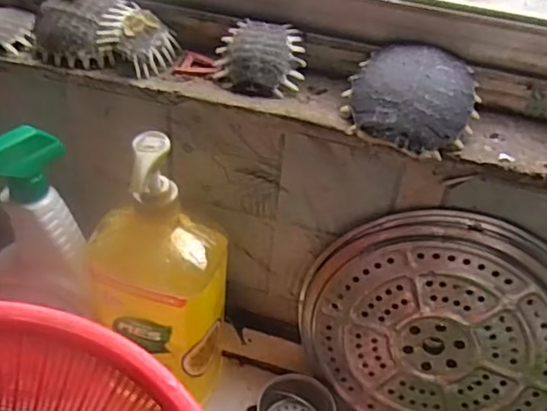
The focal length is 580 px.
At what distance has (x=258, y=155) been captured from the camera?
49.7cm

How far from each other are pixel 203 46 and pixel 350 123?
0.531ft

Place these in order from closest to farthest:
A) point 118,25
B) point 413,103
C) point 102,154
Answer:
point 413,103, point 118,25, point 102,154

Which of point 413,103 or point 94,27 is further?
point 94,27

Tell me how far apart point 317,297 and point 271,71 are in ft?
0.690

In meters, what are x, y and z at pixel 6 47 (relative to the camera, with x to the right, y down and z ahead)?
(-0.234, -0.138, 0.511)

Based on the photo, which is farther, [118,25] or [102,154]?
[102,154]

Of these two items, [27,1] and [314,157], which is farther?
[27,1]

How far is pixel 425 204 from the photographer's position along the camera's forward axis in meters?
0.477

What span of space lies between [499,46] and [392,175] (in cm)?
13.4

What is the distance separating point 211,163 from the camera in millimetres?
513

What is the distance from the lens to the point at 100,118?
520mm

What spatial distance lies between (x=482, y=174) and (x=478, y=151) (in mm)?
18

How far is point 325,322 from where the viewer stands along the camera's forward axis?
549mm

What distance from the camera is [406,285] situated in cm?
51.1

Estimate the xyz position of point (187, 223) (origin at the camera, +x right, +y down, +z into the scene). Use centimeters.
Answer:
(-7.1, 1.5, 48.3)

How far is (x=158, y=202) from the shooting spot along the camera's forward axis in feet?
1.467

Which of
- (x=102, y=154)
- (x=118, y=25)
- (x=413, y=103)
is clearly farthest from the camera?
(x=102, y=154)

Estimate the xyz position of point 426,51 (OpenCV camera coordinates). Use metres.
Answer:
(0.122, -0.124, 0.467)

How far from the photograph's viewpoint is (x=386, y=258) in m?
0.505

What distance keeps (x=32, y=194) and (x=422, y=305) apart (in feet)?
1.146

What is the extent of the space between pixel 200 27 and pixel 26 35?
6.10 inches

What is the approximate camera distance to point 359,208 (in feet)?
1.638
